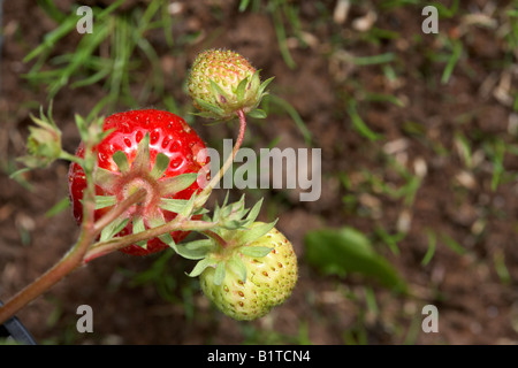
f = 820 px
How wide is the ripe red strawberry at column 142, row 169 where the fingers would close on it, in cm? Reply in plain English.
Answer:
The ripe red strawberry at column 142, row 169 is approximately 3.4 cm in width.
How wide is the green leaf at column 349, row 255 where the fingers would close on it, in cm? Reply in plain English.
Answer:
The green leaf at column 349, row 255 is approximately 1.6 cm in width.
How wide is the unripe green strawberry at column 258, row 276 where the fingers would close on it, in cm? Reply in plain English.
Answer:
The unripe green strawberry at column 258, row 276 is approximately 2.3 cm in width.
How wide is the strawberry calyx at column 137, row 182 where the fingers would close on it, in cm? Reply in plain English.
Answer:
The strawberry calyx at column 137, row 182 is approximately 2.4 cm in width.
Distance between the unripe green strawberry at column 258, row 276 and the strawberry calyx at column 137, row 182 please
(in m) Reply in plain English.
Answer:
Straight-line distance, the unripe green strawberry at column 258, row 276 to the strawberry calyx at column 137, row 182: 0.036 m.
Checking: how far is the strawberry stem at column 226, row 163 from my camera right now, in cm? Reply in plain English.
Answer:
The z-distance from the camera to the strawberry stem at column 226, row 163 is 18.1 cm.
